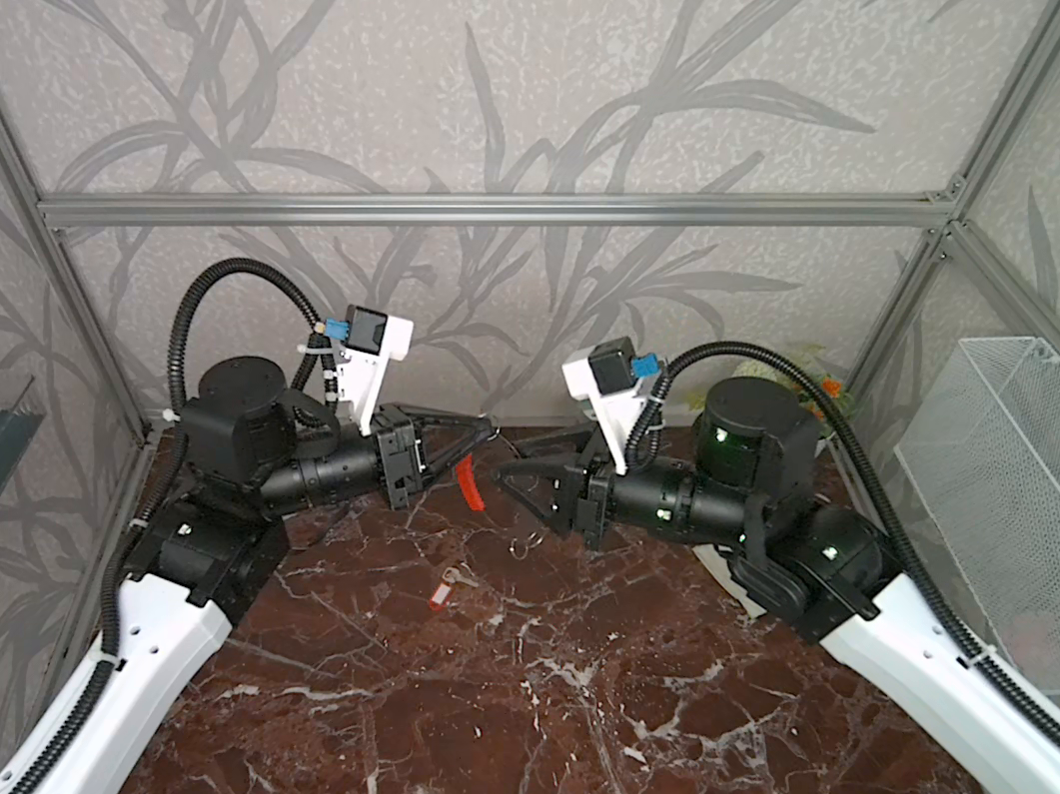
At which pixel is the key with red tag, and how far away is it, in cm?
(451, 577), 105.0 cm
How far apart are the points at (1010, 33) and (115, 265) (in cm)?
115.2
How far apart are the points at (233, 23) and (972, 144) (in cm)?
90.7
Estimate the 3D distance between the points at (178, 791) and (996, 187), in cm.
124.7
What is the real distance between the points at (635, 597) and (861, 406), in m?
0.539
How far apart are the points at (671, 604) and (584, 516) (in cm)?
54.3
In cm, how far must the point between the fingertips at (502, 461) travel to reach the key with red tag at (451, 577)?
46.8
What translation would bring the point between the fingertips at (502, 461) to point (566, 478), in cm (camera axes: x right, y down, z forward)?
4.4, 1.5, -6.4
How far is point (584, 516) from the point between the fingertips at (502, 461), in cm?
10.0
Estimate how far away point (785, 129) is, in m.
0.922
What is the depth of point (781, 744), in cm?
89.5
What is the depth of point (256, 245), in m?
1.030
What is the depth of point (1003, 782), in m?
0.431
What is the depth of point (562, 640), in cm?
98.3
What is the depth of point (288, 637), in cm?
98.6
